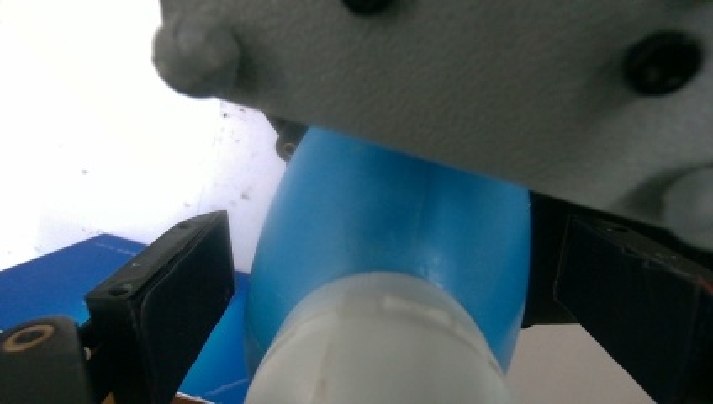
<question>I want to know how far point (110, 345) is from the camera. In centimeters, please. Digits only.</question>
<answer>6</answer>
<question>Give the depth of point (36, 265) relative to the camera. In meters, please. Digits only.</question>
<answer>0.28</answer>
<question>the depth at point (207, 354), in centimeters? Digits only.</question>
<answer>24</answer>
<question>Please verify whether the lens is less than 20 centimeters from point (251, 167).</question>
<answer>No</answer>
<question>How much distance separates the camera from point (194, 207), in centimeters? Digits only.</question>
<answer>35</answer>
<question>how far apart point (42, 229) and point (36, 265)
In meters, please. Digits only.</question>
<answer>0.11</answer>
